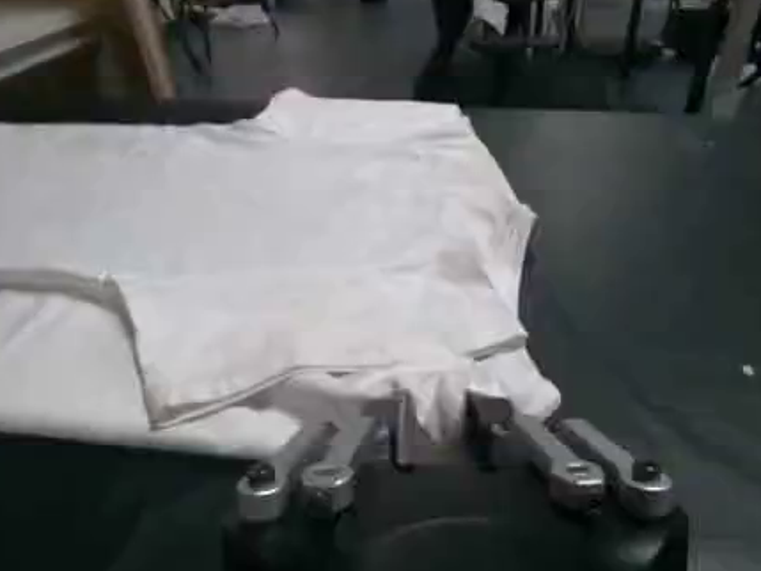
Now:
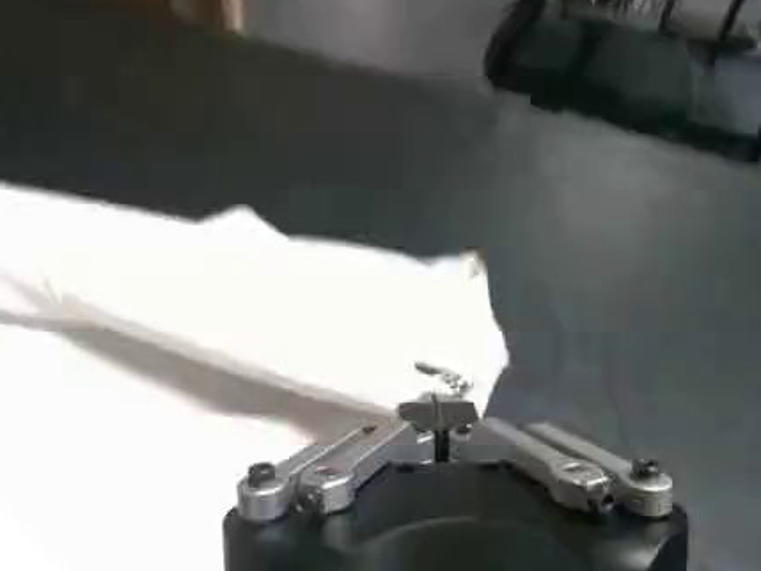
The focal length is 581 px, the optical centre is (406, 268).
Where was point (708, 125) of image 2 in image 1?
hidden
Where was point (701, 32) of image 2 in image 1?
[608, 49]
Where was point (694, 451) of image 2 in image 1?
[642, 321]
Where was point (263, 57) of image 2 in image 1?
[200, 112]
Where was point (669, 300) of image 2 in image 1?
[599, 219]
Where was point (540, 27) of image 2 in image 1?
[454, 73]
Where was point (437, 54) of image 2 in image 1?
hidden
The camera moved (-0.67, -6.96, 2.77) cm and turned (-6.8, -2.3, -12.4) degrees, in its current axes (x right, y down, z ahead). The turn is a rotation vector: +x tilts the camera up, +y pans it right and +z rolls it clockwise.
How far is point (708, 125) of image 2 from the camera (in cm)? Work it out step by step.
In image 1: hidden, so can't triangulate
Estimated depth ~ 232.0 cm
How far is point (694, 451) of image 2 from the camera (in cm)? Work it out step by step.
In image 1: (642, 321)
Lens distortion: small
Without the rotation = (642, 321) rotated by (6.8, 2.3, 12.4) degrees = (658, 305)
Shift in y = 305 - 451 = -146 px
Pixels from centre = 305 - 268 = 37 px
Depth = (focal length * move down - pixels from centre * move ahead) / shift = (581 * (-6.96) - 37 * 2.77) / (-146) = (-4043.76 - 102.49) / (-146) = -4146.25 / (-146) = 28.4 cm
